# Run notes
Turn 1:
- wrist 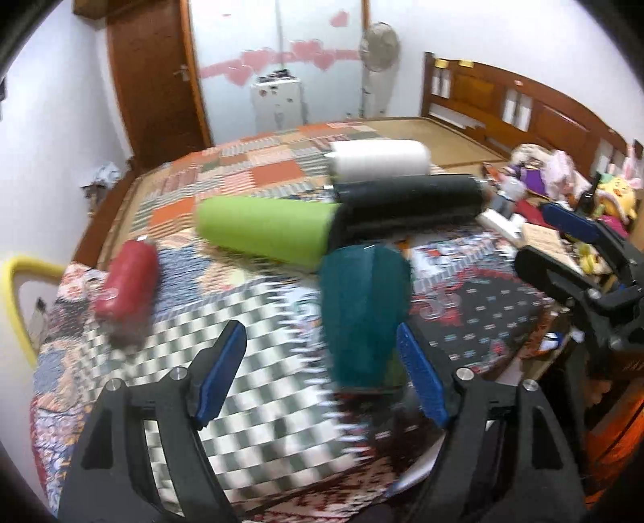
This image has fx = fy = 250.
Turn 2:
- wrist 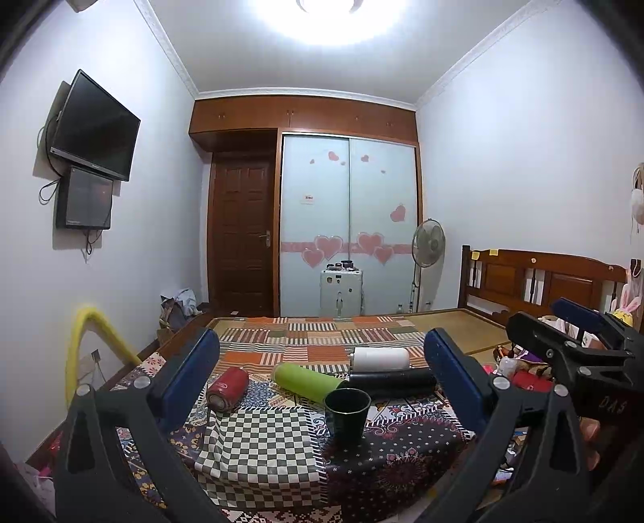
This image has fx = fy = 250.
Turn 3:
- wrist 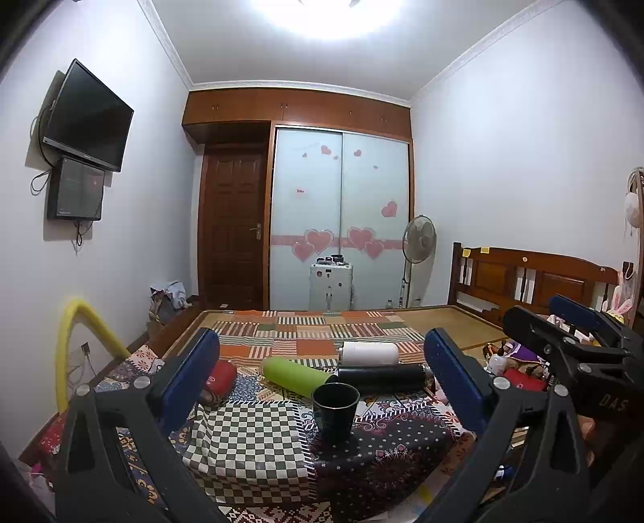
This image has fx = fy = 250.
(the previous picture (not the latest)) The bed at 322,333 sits 136 cm from the camera.
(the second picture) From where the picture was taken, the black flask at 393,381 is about 44 cm away.
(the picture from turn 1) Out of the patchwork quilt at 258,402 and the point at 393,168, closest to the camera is the patchwork quilt at 258,402.
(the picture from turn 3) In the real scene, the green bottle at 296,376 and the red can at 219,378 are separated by 15 cm, point to point.
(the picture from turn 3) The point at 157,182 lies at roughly 177 cm from the camera.
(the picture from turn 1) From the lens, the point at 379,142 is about 29 cm away.
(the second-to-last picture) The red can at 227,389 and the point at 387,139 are 270 cm apart.
